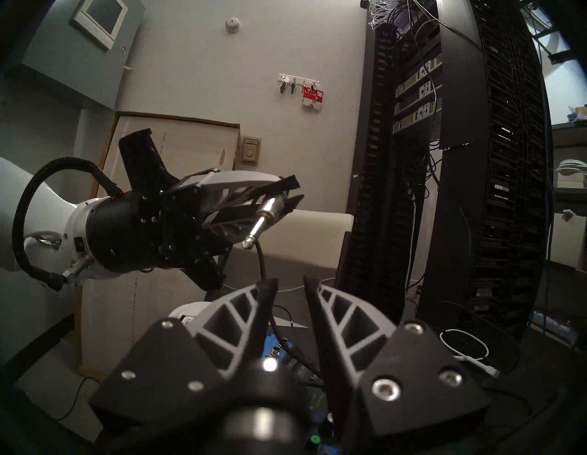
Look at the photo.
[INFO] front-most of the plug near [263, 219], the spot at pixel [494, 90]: the plug near [263, 219]
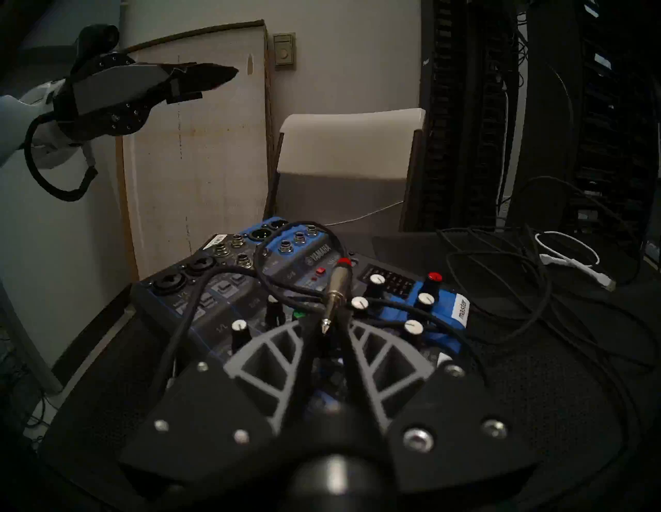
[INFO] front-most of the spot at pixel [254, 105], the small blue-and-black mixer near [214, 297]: the small blue-and-black mixer near [214, 297]
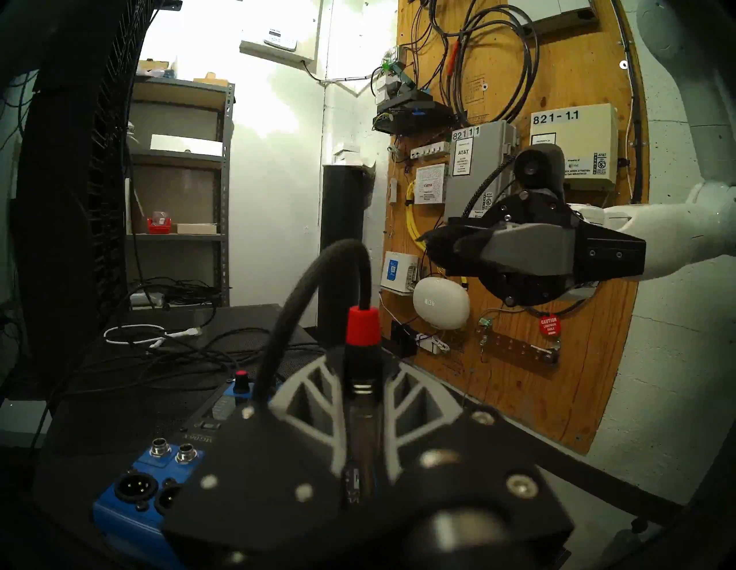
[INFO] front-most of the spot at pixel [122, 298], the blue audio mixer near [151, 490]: the blue audio mixer near [151, 490]
